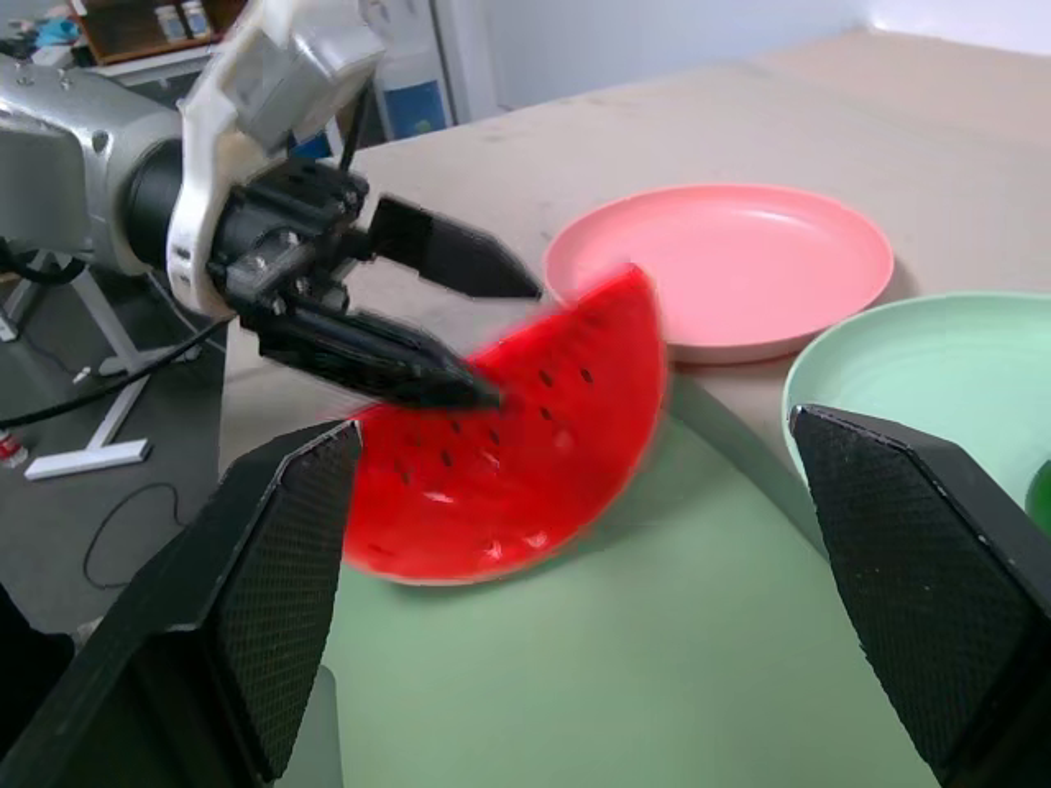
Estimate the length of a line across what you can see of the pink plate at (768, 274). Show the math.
Real size ≈ 18.3 cm
Edges: (547, 274), (892, 274)
Size in the image = 892 - 547 = 345 px
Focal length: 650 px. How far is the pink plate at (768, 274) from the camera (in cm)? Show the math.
Distance from the camera = focal length · real size / size in the image = 650 · 18.3 / 345 = 34.5 cm
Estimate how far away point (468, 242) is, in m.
0.28
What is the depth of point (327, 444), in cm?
8.8
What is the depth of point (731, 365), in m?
0.31
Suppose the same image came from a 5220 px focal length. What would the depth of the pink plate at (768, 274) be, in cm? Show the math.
Distance from the camera = focal length · real size / size in the image = 5220 · 18.3 / 345 = 276.9 cm
